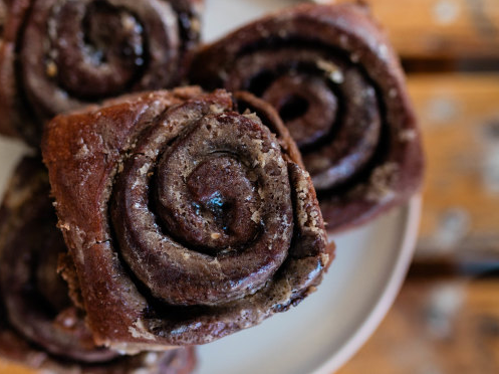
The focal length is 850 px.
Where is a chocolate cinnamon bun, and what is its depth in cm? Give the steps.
Location: (183, 216)
Opposite edges: (42, 142), (315, 287)
Size in pixels = √((315 - 42)² + (287 - 142)²) = 309 px
Actual size ≈ 10.0 cm
Depth = focal length · actual size / size in pixels = 850 · 10.0 / 309 = 27.5 cm
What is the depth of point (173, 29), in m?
0.350
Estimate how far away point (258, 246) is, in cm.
27.1
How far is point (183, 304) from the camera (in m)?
0.277
